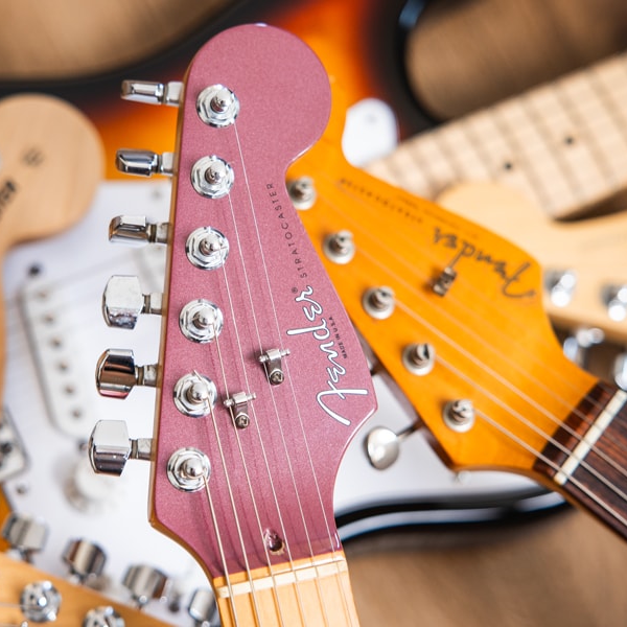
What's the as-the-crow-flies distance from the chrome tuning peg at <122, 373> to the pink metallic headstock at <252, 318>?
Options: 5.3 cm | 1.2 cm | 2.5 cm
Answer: 5.3 cm
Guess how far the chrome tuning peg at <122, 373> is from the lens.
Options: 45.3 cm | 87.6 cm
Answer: 45.3 cm
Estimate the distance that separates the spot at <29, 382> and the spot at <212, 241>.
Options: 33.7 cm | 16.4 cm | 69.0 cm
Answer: 16.4 cm
